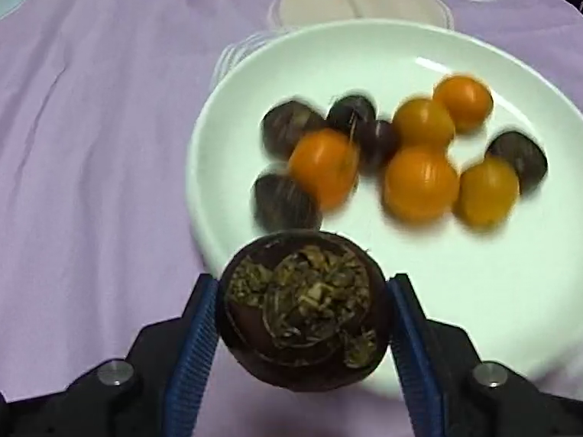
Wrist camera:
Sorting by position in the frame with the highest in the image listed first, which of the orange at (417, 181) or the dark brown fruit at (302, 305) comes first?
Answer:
the orange
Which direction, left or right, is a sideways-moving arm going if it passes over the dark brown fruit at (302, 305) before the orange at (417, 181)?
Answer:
right
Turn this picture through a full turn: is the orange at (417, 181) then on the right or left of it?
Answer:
right
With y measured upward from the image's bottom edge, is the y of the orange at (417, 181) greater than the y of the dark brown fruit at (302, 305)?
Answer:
yes
